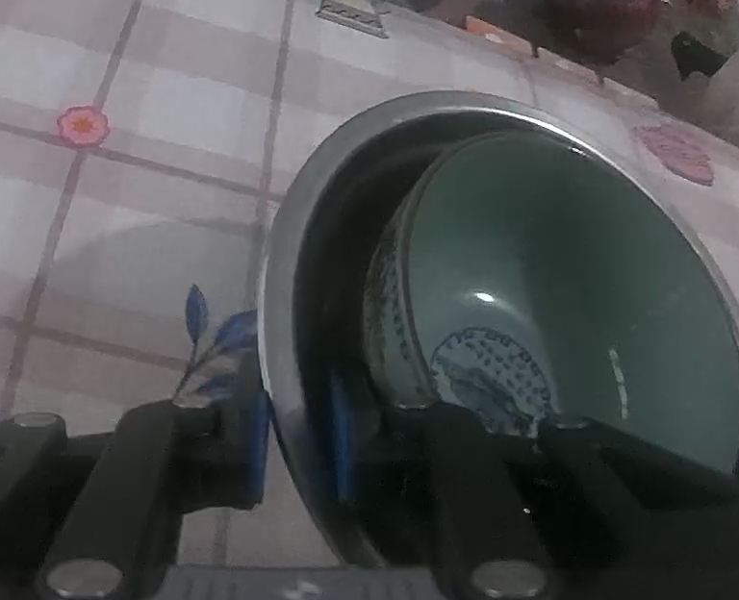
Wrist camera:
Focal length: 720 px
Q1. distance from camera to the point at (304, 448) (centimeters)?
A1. 13.2 cm.

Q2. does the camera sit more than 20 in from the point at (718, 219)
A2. No.

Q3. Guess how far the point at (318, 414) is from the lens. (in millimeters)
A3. 138 mm.

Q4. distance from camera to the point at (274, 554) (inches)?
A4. 8.6 in.

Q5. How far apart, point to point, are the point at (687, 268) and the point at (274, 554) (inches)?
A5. 6.1 in.

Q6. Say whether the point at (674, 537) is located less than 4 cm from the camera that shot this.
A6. No.

